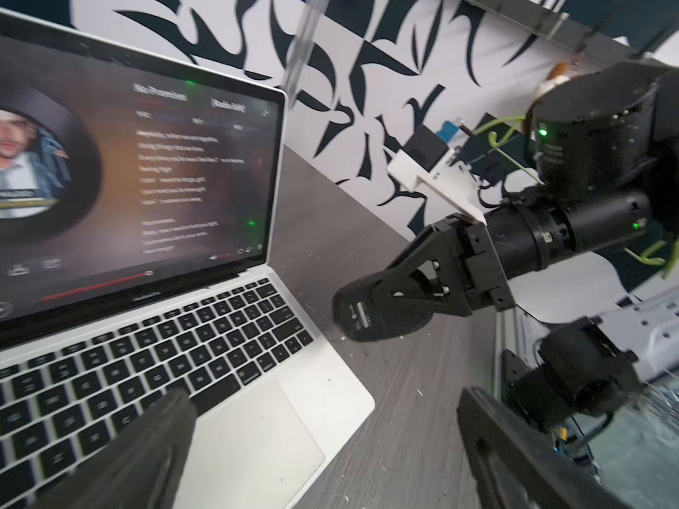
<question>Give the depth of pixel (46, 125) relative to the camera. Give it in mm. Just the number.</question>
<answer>170</answer>
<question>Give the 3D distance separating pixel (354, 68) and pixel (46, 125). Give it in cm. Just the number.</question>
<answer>69.9</answer>
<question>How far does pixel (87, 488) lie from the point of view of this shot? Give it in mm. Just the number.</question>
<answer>57</answer>
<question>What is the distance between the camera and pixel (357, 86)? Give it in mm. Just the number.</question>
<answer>729</answer>
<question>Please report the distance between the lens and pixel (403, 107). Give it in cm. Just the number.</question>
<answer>69.9</answer>
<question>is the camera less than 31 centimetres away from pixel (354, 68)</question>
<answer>no</answer>
